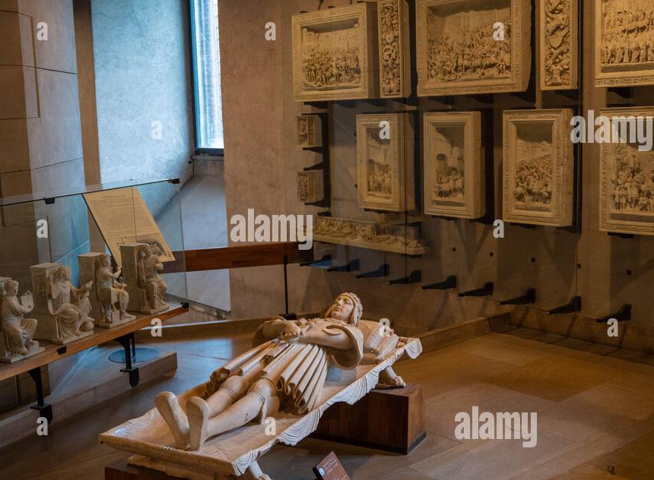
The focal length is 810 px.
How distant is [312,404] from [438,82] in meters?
4.17

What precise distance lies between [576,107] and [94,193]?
3.85m

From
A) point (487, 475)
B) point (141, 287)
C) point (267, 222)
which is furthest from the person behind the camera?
point (267, 222)

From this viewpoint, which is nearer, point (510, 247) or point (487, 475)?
point (487, 475)

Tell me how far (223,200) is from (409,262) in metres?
5.19

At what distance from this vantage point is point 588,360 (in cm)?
666

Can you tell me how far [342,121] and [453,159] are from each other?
1.50m

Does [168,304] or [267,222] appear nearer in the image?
[168,304]

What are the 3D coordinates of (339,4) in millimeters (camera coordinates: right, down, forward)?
(128, -2522, 8846)

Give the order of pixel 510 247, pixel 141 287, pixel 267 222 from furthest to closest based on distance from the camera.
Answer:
pixel 267 222 → pixel 510 247 → pixel 141 287

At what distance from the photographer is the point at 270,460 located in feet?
15.6

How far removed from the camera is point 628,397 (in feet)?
19.0

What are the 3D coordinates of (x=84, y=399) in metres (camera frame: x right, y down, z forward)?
(-1.75, 1.15, 5.75)

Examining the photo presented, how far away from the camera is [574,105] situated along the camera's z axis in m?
6.72

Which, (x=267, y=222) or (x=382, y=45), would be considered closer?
(x=382, y=45)

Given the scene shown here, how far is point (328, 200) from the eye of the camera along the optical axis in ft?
28.7

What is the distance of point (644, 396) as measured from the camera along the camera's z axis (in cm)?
581

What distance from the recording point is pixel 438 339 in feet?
23.5

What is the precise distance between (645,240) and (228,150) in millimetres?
5876

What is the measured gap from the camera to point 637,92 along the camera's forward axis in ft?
20.8

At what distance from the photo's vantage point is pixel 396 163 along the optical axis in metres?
7.97

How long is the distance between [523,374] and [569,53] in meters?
2.53

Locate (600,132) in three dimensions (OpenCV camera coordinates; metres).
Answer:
(2.12, -0.83, 6.51)
